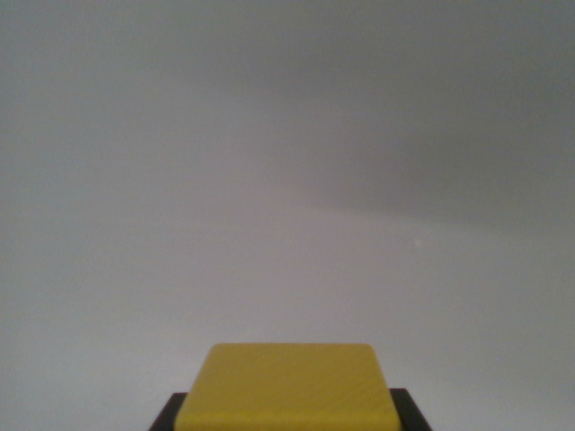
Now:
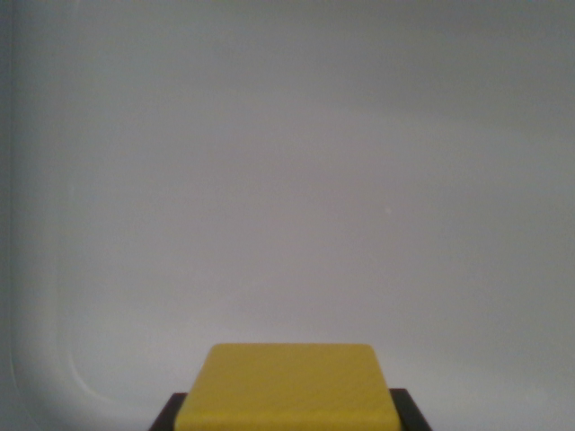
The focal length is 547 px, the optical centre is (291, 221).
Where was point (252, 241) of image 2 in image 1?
[223, 284]
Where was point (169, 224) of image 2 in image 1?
[107, 260]
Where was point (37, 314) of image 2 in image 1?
out of view
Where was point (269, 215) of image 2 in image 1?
[247, 247]
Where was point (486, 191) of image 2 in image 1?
[558, 216]
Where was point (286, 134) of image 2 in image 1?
[271, 133]
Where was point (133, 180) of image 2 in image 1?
[56, 198]
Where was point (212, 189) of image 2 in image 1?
[167, 211]
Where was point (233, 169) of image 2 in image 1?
[196, 182]
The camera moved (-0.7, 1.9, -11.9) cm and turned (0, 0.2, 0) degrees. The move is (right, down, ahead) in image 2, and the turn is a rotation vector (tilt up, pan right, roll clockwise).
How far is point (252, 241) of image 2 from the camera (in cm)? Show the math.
In image 1: (223, 284)
Lens distortion: small
Corrected for the turn = (223, 284) rotated by (0, -0.2, 0) degrees = (221, 284)
Disparity in y = 284 - 241 = 43 px
Pixels from centre = 284 - 221 = 63 px
Depth = (focal length * move down - pixels from centre * move ahead) / disparity = (547 * 1.9 - 63 * (-11.9)) / 43 = (1039.3 - (-749.7)) / 43 = 1789 / 43 = 41.6 cm
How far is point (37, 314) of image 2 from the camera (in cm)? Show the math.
In image 1: out of view, so can't triangulate
Depth ≈ 42.4 cm
